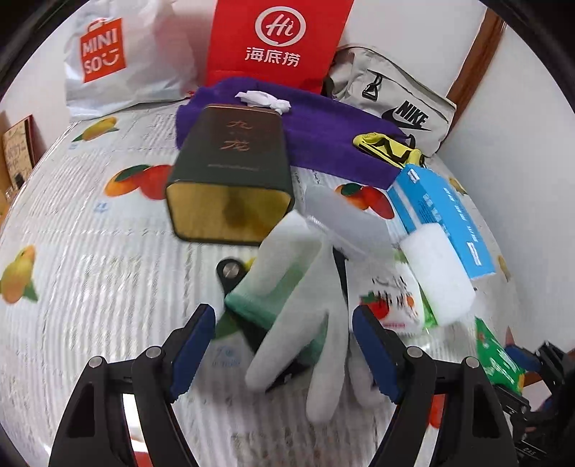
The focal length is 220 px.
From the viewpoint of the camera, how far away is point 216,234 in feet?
0.504

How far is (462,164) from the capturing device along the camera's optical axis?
1.673 ft

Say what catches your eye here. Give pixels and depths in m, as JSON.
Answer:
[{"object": "soft grey-green knitted glove", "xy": [295, 305], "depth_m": 0.121}]

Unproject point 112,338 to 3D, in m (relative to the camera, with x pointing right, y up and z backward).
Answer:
(-0.112, -0.058, -0.103)

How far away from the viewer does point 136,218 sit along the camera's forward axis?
0.155 m

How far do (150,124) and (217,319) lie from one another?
0.921 ft

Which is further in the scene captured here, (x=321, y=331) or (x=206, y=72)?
(x=206, y=72)

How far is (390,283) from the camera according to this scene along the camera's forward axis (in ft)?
0.480

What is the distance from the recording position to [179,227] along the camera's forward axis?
5.64 inches

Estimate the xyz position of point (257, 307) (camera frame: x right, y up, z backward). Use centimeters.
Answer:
(-1.6, -3.5, -13.0)

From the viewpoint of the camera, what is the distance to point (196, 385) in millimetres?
106

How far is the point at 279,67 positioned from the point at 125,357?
0.451m

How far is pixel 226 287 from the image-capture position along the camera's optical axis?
0.144 m

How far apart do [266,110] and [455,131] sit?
0.733 m

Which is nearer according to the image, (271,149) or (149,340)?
(149,340)

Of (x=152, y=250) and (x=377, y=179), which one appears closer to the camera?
(x=152, y=250)

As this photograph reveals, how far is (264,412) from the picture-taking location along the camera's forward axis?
0.107m

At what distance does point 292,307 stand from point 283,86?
1.250 ft
